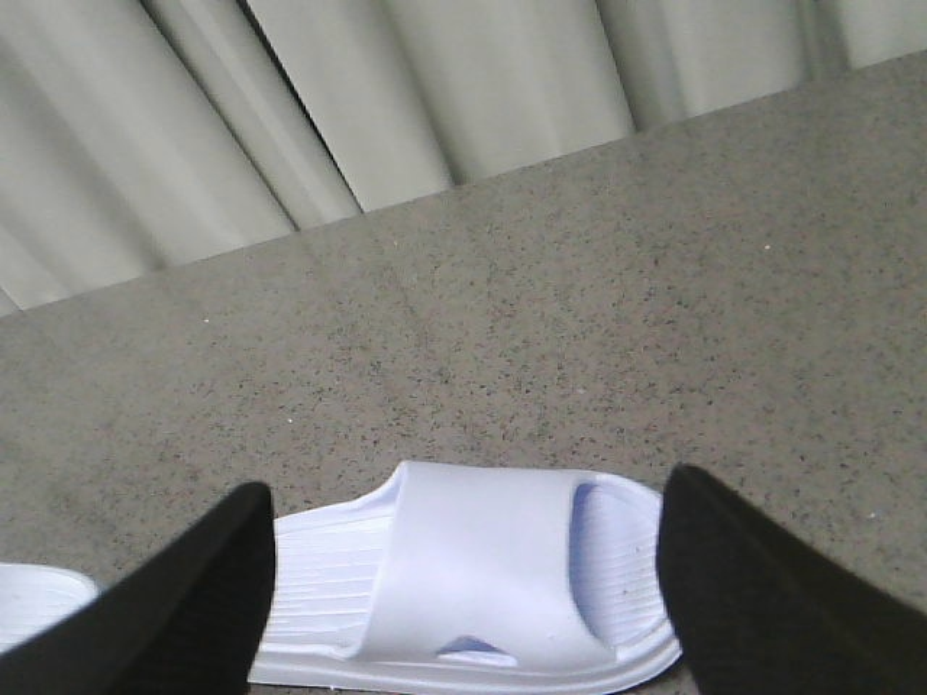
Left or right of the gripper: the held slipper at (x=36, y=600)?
left
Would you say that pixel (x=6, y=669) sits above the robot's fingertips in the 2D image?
no
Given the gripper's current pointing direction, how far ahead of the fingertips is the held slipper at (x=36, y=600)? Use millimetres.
roughly 244 millimetres
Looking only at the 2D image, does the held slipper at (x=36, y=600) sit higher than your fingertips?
no
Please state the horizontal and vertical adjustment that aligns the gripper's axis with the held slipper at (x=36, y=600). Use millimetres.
252 millimetres to the left, 225 millimetres down
